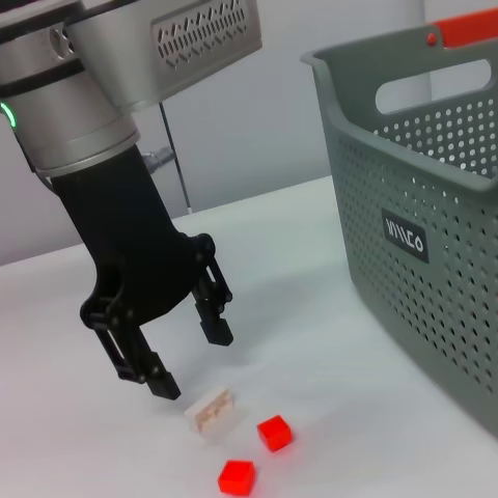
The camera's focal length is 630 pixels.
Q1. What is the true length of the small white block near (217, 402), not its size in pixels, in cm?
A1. 3.6 cm.

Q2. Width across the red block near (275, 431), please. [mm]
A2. 18 mm.

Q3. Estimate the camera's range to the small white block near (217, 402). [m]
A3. 0.422 m.

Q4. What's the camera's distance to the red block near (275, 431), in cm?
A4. 38.1 cm.

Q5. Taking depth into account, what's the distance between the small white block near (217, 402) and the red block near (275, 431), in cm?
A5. 5.9 cm.

